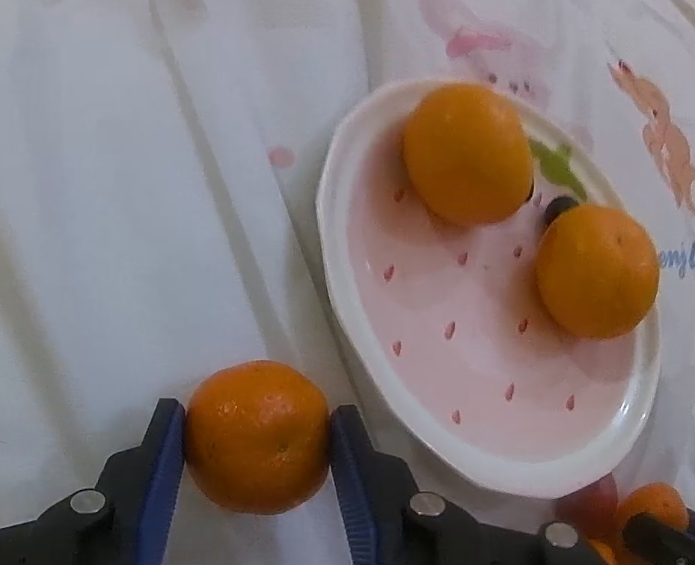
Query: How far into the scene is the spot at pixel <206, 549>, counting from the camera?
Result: 4.8 inches
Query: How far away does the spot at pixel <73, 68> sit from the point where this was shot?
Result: 5.8 inches
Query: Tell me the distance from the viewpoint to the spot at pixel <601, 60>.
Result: 11.8 inches
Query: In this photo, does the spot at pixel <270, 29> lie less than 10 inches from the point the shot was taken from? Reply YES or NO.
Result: YES
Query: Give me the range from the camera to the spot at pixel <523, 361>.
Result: 7.9 inches
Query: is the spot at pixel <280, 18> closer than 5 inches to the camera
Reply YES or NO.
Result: NO
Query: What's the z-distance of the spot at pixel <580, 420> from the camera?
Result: 7.5 inches
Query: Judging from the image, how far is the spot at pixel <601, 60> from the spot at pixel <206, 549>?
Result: 15.9 inches
